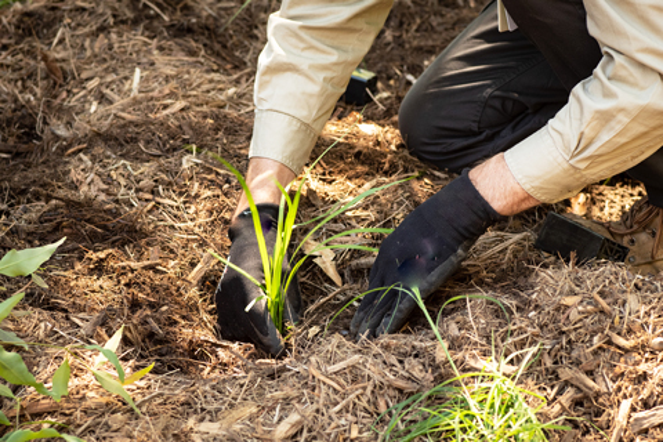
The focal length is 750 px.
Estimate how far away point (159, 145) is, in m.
1.11
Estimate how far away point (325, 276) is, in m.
0.98
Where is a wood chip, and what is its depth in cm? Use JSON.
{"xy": [579, 380], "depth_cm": 75.5}
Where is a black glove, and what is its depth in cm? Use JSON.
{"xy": [423, 254], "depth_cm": 87.8}
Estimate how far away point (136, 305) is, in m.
0.90
